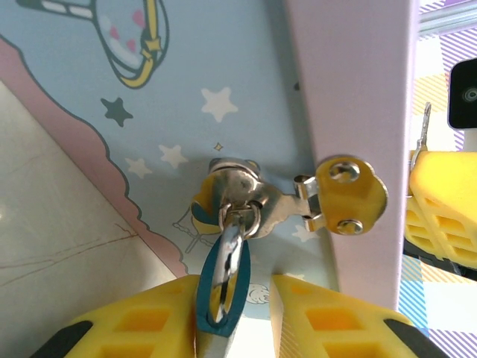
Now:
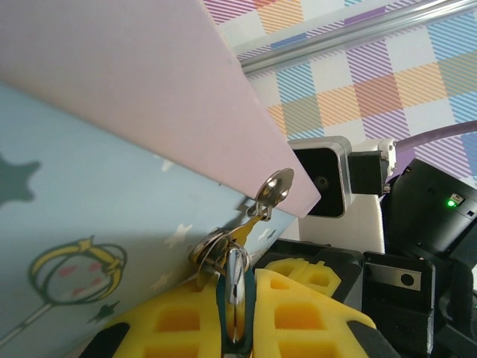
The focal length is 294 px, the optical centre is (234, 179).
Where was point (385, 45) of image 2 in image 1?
out of view
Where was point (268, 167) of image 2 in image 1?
moved
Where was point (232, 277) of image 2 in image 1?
moved
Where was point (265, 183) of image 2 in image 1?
moved
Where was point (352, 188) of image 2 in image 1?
out of view
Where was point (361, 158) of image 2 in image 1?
out of view
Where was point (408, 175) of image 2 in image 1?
out of view
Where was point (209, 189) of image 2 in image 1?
moved
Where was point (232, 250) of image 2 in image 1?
moved
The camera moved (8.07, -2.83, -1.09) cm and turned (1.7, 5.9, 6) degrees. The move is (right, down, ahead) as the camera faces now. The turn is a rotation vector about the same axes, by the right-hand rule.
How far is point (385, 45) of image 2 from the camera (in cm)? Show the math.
Match in image 1: out of view, so can't triangulate
Depth ≈ 68.6 cm
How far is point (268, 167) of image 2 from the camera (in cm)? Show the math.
Match in image 1: it moved, so can't triangulate
Depth ≈ 7.6 cm
